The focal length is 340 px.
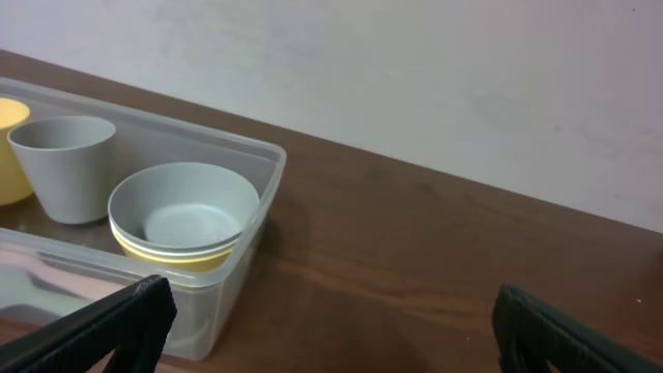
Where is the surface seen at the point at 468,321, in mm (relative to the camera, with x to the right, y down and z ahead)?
(137, 134, 327)

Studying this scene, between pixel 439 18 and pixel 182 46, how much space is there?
42.6 cm

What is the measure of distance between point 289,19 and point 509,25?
1.081ft

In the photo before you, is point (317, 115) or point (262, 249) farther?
point (317, 115)

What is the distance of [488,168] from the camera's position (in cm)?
59.4

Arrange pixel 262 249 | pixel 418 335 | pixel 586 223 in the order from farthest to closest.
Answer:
pixel 586 223 > pixel 262 249 > pixel 418 335

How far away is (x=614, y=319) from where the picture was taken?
1.233 ft

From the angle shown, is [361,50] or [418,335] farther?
[361,50]

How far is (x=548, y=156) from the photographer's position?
1.857 feet

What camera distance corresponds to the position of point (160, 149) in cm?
33.4

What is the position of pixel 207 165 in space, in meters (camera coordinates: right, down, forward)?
(-0.117, -0.019, 0.325)

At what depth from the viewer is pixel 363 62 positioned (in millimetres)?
544

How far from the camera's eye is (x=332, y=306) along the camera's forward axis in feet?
1.010

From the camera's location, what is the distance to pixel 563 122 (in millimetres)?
536

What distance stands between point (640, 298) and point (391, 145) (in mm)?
399

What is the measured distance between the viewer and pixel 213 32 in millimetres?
560

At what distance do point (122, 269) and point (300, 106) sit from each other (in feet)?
1.493

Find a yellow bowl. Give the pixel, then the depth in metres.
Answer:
(171, 257), 0.239 metres
